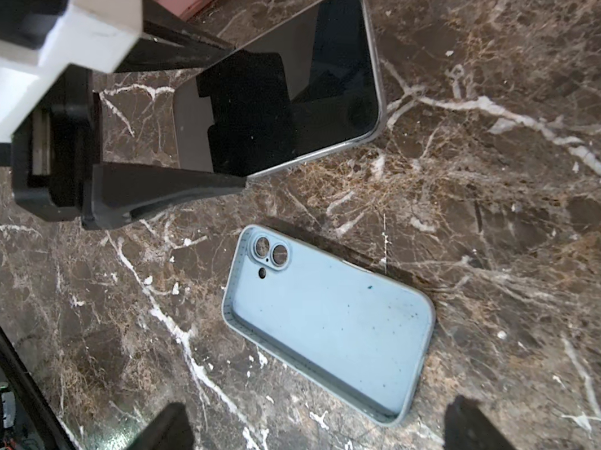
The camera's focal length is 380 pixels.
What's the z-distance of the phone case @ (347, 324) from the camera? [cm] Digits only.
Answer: 24.0
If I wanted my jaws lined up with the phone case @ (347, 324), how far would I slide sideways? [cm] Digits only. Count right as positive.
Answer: +2.0
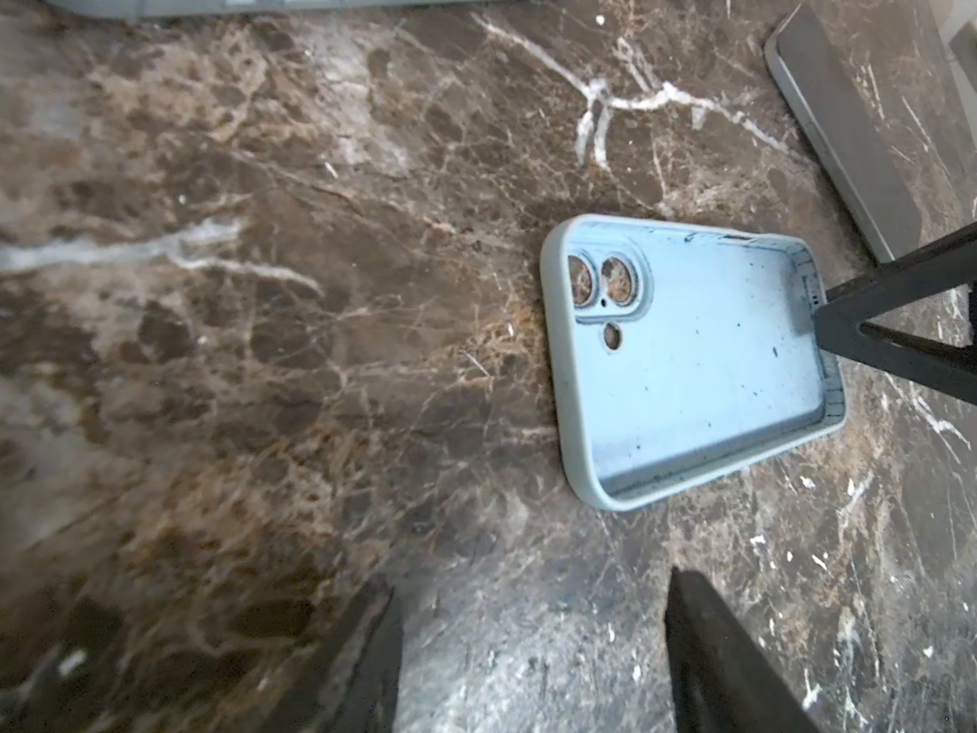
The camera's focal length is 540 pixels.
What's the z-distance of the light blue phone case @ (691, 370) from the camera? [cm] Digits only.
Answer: 17.6
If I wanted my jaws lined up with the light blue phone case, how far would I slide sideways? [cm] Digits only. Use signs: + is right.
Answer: +5.4
